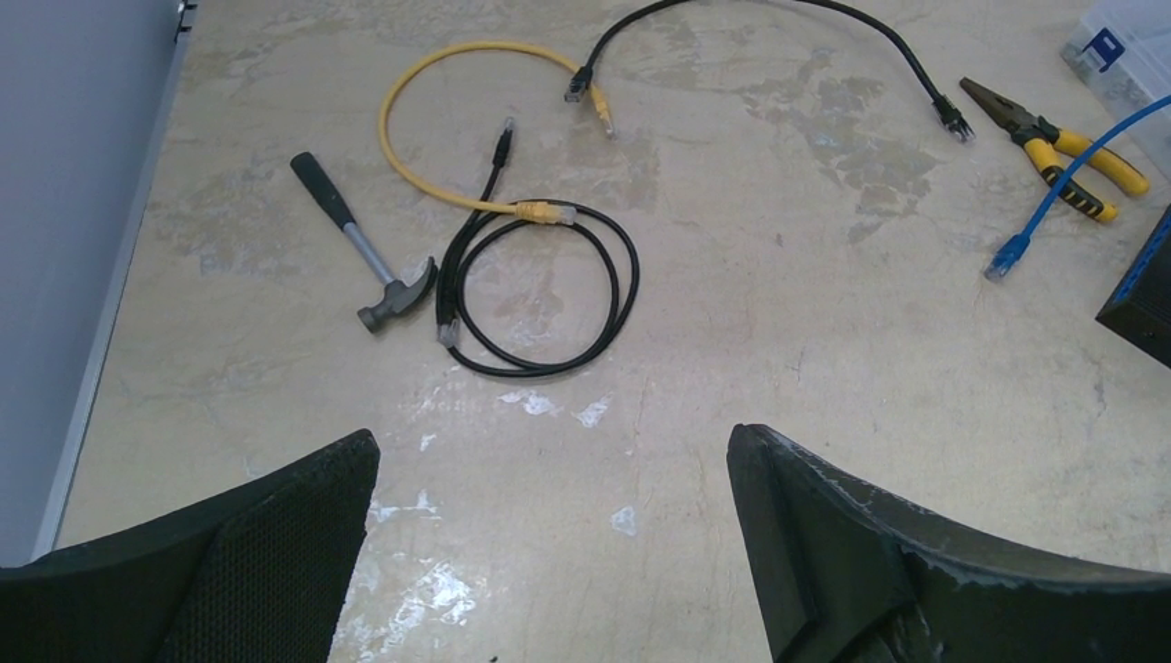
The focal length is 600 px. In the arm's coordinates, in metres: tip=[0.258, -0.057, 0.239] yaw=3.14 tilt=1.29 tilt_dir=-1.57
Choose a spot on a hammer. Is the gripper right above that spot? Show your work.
Hammer: pixel (403, 296)
Where the gripper would land: (580, 544)
Error right in the picture ~ -0.119 m
Error up in the picture ~ 0.157 m
Picture right, in the arm's axes = (cos(yaw), sin(yaw)) = (cos(3.14), sin(3.14)) = (-1.000, 0.002)
Picture up, in the arm's axes = (-sin(yaw), cos(yaw)) = (-0.002, -1.000)
Move = error right * picture right + error up * picture up = -0.119 * (-1.000, 0.002) + 0.157 * (-0.002, -1.000) = (0.119, -0.157) m
New position = tip + move = (0.258, -0.057) + (0.119, -0.157) = (0.377, -0.214) m
Length of the move = sqrt(0.119**2 + (-0.157)**2) = 0.197 m
Lined up (within 0.02 m)? 0.197 >= 0.02, so no
